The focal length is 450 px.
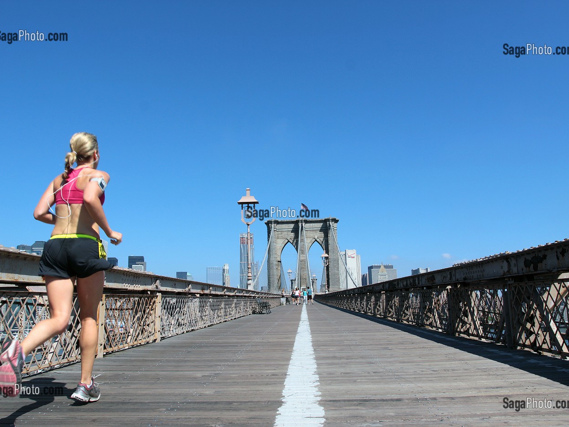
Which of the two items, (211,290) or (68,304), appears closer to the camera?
(68,304)

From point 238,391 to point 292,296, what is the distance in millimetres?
50046

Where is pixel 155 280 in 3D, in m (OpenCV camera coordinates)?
(-2.45, 1.28, 8.61)

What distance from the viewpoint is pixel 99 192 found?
291 centimetres

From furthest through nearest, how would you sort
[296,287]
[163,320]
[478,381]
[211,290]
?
[296,287] → [211,290] → [163,320] → [478,381]

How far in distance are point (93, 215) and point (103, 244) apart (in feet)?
1.64

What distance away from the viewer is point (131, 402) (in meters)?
3.22

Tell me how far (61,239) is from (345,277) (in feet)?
256

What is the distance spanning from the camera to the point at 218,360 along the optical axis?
5301mm

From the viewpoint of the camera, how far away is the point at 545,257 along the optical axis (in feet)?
16.3

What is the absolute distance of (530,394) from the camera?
3.27m

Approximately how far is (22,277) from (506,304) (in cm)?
567

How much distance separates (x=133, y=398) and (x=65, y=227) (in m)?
1.40

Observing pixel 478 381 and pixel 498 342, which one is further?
pixel 498 342

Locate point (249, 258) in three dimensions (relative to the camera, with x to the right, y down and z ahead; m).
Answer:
(-2.11, 2.71, 27.33)

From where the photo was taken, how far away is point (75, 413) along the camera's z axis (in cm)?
292

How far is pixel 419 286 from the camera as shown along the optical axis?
10.4 m

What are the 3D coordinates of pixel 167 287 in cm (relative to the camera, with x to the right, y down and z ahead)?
(-244, 155, 943)

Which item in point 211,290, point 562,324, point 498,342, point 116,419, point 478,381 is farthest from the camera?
point 211,290

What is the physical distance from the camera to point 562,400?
3.05m

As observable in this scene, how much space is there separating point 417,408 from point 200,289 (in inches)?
392

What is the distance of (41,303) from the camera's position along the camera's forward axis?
442 centimetres

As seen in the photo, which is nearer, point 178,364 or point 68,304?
point 68,304
